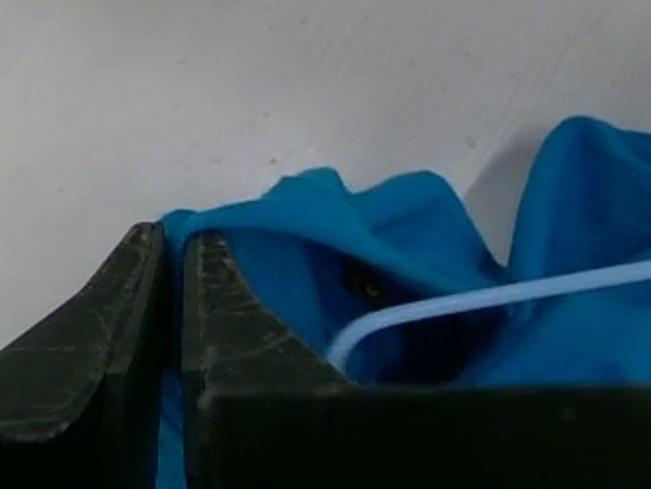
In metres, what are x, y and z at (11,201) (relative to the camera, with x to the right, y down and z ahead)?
(-0.146, -0.019, 0.373)

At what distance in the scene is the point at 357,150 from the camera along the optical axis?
1.174ft

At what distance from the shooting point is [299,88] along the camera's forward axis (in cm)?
36.5

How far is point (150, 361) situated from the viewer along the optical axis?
0.112m

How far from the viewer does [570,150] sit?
314 millimetres

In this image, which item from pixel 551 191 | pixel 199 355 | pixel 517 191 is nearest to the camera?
pixel 199 355

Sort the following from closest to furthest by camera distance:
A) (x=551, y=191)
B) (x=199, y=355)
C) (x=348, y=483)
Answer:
(x=348, y=483), (x=199, y=355), (x=551, y=191)

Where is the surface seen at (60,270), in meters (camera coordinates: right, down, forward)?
(-0.118, 0.012, 0.366)

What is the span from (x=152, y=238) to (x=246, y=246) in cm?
3.0

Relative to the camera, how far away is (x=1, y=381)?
79 mm

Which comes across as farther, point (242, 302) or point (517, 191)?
point (517, 191)

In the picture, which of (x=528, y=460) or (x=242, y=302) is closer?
(x=528, y=460)

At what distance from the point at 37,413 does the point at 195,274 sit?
1.91 inches

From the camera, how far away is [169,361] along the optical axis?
13.6 centimetres

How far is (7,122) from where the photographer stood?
1.246 feet

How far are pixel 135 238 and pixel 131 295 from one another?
0.029 meters

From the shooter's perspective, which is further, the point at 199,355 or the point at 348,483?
the point at 199,355

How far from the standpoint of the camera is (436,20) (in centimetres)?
36.2

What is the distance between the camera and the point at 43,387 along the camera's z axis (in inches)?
3.03

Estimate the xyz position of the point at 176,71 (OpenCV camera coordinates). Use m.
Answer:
(-0.068, -0.079, 0.373)

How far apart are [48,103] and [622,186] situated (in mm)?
248

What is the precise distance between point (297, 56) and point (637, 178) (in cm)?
14.7
